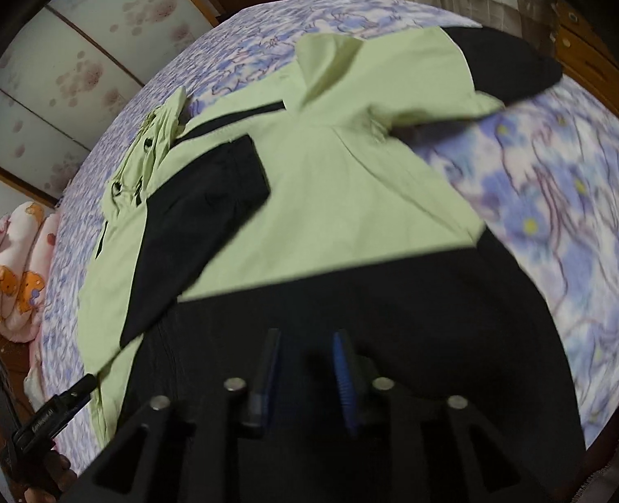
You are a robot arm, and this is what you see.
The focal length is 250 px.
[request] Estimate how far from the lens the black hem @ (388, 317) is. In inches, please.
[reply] Around 5.5in.
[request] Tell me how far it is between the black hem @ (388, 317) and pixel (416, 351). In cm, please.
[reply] Roughly 2.7cm.
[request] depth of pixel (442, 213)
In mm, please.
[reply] I'd estimate 145mm.
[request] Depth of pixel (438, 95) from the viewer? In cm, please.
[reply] Approximately 18.2cm.
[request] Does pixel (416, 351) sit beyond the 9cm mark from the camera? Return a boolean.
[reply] true
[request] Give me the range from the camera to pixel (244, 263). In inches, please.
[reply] 7.8in or so.
